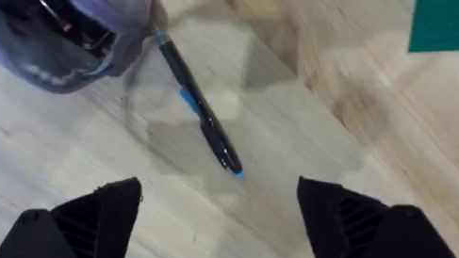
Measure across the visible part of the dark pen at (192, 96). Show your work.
Physical size ~ 14.1 cm
Edges: (155, 31), (238, 176)
Size in the image = sqrt((238 - 155)**2 + (176 - 31)**2) = 167 px
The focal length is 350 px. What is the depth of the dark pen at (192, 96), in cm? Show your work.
Distance = focal length * physical size / size in the image = 350 * 14.1 / 167 = 29.6 cm
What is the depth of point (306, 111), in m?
0.299
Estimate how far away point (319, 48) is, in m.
0.278
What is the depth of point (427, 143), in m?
0.309
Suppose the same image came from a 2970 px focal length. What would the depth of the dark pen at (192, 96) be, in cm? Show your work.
Distance = focal length * physical size / size in the image = 2970 * 14.1 / 167 = 250.8 cm
